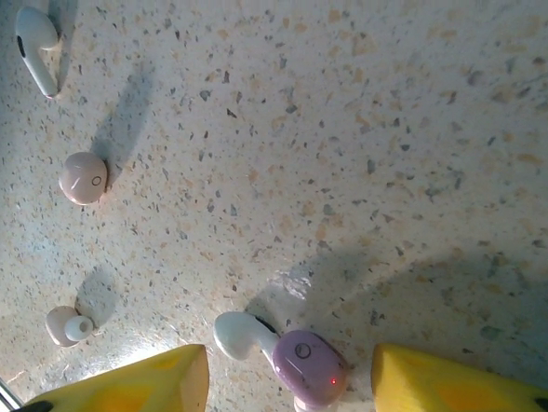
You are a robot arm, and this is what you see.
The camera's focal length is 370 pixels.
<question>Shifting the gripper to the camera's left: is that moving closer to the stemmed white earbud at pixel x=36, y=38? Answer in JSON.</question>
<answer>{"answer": "yes"}</answer>
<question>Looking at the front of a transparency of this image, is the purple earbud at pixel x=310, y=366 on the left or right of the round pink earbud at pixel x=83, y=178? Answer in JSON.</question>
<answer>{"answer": "right"}</answer>
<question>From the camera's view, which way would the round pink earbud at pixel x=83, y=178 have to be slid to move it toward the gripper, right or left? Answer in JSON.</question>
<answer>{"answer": "right"}</answer>
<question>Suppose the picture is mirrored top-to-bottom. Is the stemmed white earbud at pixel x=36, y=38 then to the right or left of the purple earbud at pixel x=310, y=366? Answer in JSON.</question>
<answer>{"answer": "left"}</answer>
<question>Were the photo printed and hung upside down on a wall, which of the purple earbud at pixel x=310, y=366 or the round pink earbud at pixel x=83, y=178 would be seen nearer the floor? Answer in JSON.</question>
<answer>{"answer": "the round pink earbud"}</answer>
